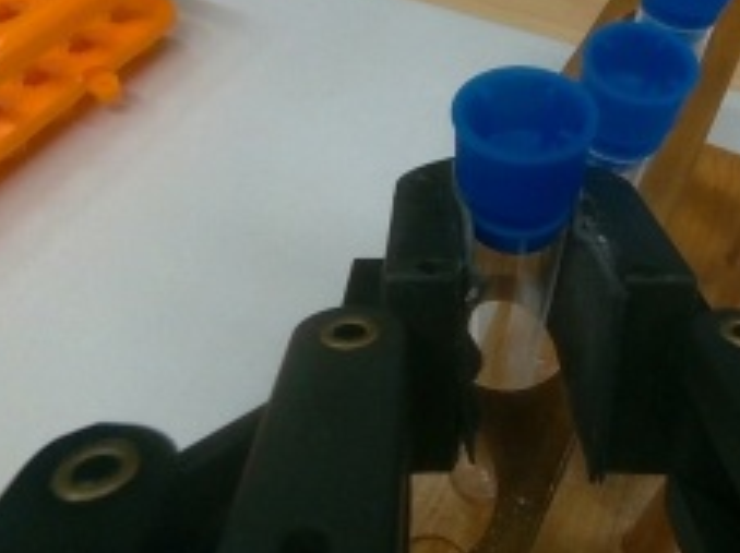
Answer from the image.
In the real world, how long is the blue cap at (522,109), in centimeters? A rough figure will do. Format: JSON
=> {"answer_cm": 2}
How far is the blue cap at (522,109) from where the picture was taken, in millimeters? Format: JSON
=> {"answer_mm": 76}
